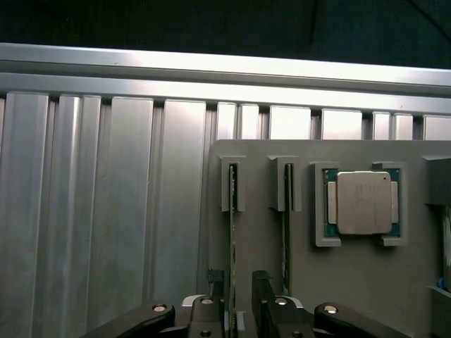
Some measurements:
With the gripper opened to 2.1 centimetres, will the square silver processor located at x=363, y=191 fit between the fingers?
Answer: no
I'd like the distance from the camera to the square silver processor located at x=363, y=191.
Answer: 0.187 metres
